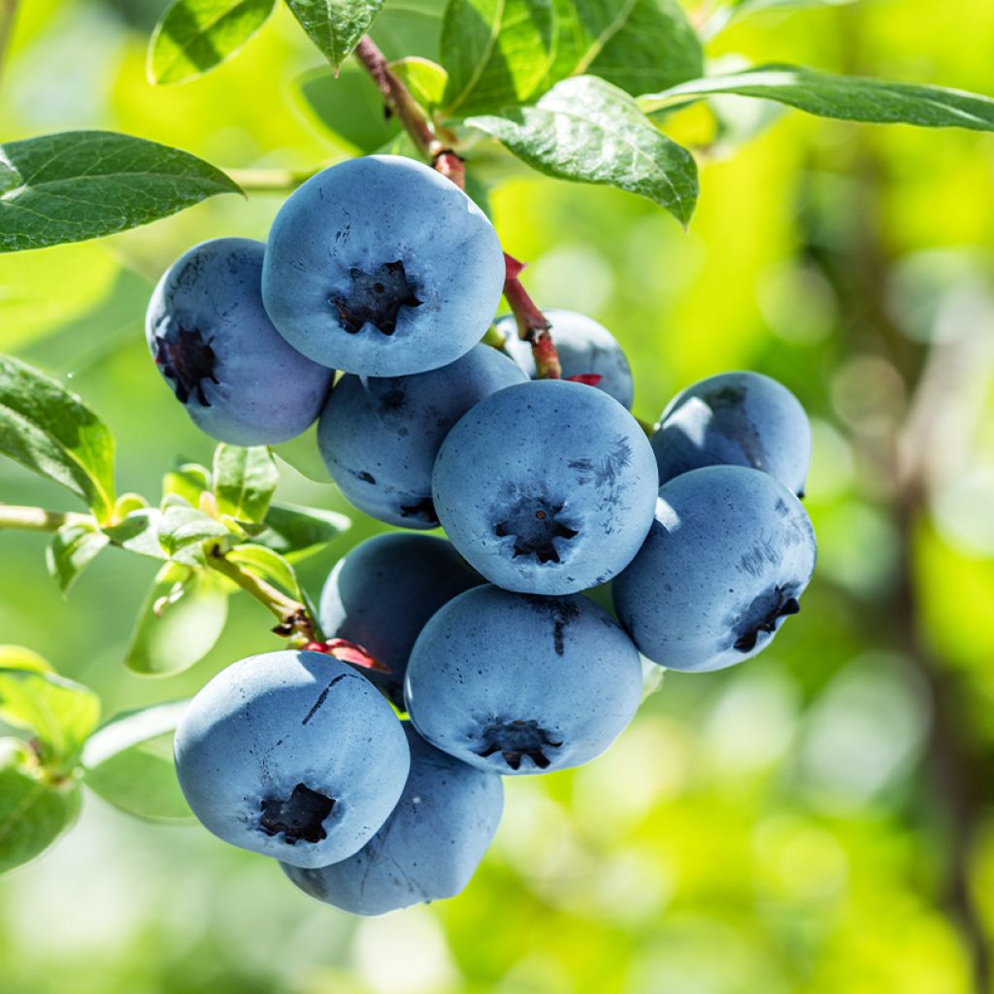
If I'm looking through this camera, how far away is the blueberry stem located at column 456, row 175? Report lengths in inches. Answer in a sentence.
It's about 6 inches away.
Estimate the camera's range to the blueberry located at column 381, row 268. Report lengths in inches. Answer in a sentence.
The camera is 5 inches from the blueberry located at column 381, row 268.
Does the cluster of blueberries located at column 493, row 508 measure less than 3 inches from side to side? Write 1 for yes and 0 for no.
1
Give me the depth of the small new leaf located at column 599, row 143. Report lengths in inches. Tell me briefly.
Somewhere near 5 inches.
